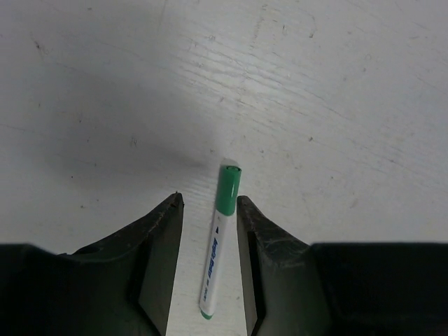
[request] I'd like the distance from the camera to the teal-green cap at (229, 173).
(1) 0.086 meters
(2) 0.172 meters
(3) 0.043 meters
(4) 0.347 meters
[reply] (2)
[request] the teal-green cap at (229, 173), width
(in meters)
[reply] 0.013 meters
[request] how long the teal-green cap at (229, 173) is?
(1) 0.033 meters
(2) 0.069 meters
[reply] (1)
